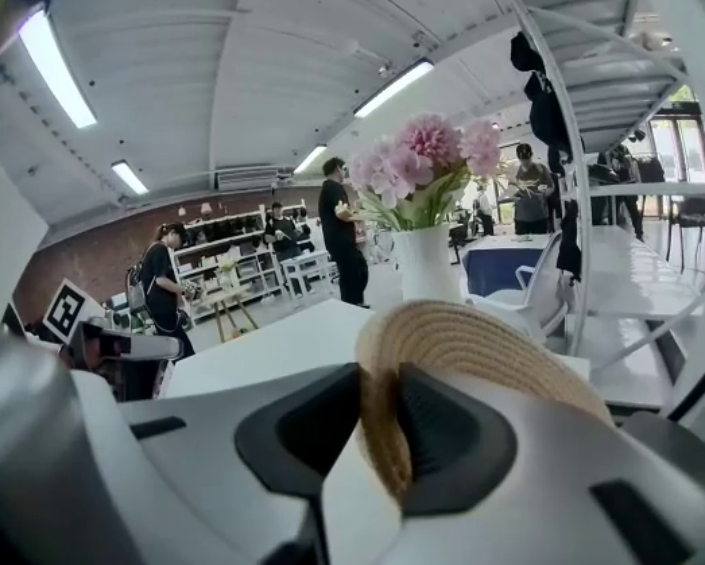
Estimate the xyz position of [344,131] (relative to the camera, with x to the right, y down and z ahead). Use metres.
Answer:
(-0.197, -2.501, 2.887)

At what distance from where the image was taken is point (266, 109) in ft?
7.11

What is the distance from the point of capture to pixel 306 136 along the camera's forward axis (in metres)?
3.25

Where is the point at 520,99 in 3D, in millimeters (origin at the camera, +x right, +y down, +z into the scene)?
(2654, -2979, 1843)

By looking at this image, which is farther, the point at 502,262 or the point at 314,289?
the point at 314,289

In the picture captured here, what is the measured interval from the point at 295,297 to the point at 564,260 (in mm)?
3445

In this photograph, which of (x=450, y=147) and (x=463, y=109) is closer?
(x=450, y=147)

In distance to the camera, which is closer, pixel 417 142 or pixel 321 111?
pixel 417 142

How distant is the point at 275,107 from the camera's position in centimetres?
216.0

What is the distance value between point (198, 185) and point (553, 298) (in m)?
5.77

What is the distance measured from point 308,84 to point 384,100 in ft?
3.19

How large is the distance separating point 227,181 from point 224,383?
471.1 centimetres

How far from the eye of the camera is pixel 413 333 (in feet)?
0.40

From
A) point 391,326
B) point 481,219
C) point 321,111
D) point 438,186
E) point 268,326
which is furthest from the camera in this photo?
point 481,219

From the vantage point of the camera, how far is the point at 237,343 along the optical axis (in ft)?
2.06

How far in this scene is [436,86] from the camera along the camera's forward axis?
2022mm

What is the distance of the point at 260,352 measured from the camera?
547 millimetres

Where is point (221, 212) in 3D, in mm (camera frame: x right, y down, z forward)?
(-2851, -1446, 3925)

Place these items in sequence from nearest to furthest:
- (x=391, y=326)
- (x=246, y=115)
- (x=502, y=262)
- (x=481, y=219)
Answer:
(x=391, y=326)
(x=502, y=262)
(x=246, y=115)
(x=481, y=219)

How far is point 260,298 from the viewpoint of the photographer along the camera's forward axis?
435.4 centimetres

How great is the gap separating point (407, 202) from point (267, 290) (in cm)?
460.4

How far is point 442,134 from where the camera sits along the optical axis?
0.435ft

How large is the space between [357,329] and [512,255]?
1433 millimetres
